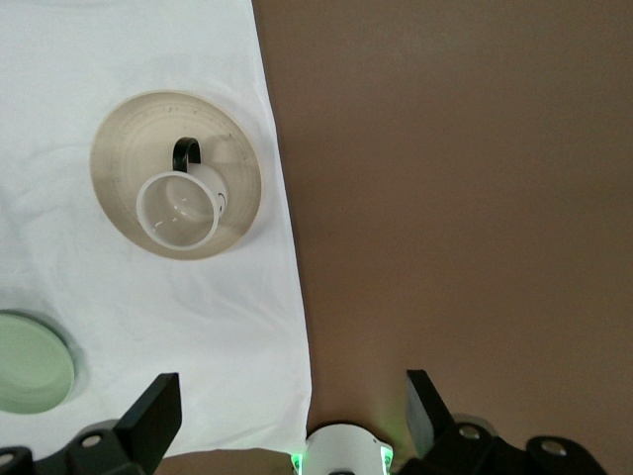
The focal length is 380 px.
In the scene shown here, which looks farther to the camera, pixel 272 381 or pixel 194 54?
pixel 272 381

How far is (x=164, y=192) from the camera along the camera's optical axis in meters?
0.524

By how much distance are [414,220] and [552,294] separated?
0.803ft

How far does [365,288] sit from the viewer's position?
0.574 meters

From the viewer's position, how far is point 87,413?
67.4 cm

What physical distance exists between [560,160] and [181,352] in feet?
2.052

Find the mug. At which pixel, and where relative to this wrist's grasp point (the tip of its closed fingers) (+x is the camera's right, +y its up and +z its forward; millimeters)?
[179,210], offset (-183, 100, 369)

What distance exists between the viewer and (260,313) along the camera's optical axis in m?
0.590

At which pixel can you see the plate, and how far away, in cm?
[123, 162], 50.7 cm

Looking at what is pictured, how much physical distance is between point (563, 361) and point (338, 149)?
0.496 m

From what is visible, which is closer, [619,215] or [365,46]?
[365,46]

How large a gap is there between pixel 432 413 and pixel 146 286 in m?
0.550

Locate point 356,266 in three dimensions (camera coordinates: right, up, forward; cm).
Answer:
(5.5, -4.0, 56.2)

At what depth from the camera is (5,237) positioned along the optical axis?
0.559m

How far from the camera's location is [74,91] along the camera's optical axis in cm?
48.5

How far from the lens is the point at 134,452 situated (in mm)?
113

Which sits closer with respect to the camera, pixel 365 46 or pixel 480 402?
pixel 365 46

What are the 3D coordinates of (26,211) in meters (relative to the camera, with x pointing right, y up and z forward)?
(-0.420, 0.040, 0.543)

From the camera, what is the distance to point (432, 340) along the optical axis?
0.604m
